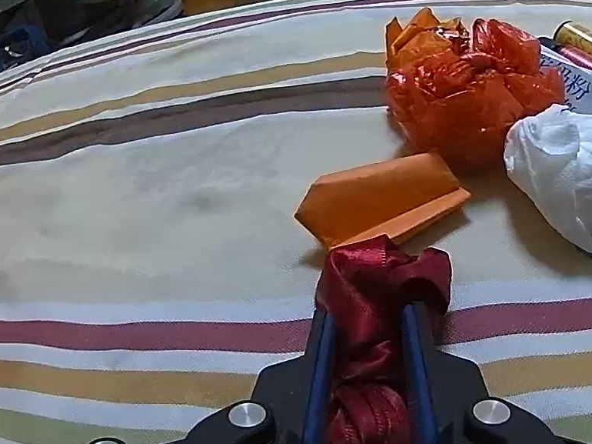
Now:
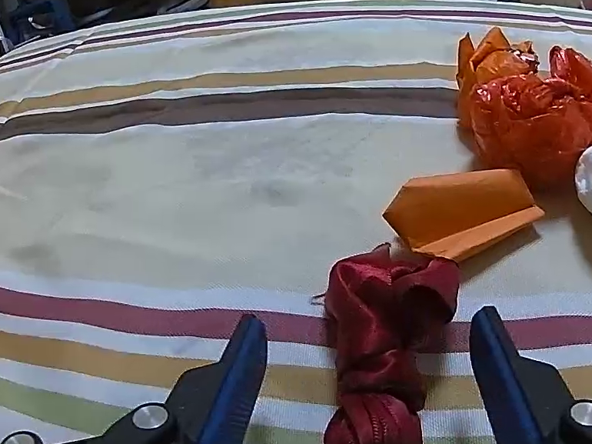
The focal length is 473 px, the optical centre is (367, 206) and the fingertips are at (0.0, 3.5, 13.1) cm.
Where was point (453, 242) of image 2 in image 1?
[372, 235]
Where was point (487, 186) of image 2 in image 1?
[404, 173]
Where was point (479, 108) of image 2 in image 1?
[394, 93]
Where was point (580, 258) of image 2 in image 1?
[514, 240]
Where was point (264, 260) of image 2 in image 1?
[192, 270]
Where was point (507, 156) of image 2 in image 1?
[428, 140]
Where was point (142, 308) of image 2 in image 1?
[85, 326]
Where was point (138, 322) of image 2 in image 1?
[82, 338]
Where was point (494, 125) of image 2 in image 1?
[410, 108]
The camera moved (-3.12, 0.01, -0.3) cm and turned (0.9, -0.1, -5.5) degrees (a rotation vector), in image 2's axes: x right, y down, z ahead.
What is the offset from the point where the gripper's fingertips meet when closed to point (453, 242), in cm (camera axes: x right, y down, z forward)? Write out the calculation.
Same point in image 1: (372, 235)
Lens distortion: small
Corrected for the turn = (372, 235) rotated by (-0.9, 0.1, 5.5) degrees = (370, 243)
Disparity in x = 370 − 453 = -83 px
Pixels from centre = 370 − 367 = 3 px
Depth = (focal length × move right − pixels from centre × move ahead) / disparity = (473 × (-3.12) − 3 × (-0.3)) / (-83) = (-1475.76 − (-0.9)) / (-83) = -1474.86 / (-83) = 17.8 cm
Right of the camera = (x − centre x) × depth / focal length = (453 − 367) × 17.8 / 473 = 3.2 cm
Down from the camera = (y − centre y) × depth / focal length = (242 − 206) × 17.8 / 473 = 1.4 cm
From the fingertips = (right, down, depth) − fingertips = (3.2, 1.4, 17.8) − (0.0, 3.5, 13.1) = (3.2, -2.1, 4.7) cm
Between the fingers? no
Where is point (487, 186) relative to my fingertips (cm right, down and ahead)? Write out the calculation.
Same point in image 1: (404, 173)
Lens distortion: small
Corrected for the turn = (404, 173) rotated by (-0.9, 0.1, 5.5) degrees = (407, 184)
Disparity in x = 407 − 487 = -80 px
Pixels from centre = 407 − 367 = 40 px
Depth = (focal length × move right − pixels from centre × move ahead) / disparity = (473 × (-3.12) − 40 × (-0.3)) / (-80) = (-1475.76 − (-12)) / (-80) = -1463.76 / (-80) = 18.3 cm
Right of the camera = (x − centre x) × depth / focal length = (487 − 367) × 18.3 / 473 = 4.6 cm
Down from the camera = (y − centre y) × depth / focal length = (186 − 206) × 18.3 / 473 = -0.8 cm
From the fingertips = (right, down, depth) − fingertips = (4.6, -0.8, 18.3) − (0.0, 3.5, 13.1) = (4.6, -4.3, 5.2) cm
Between the fingers? no
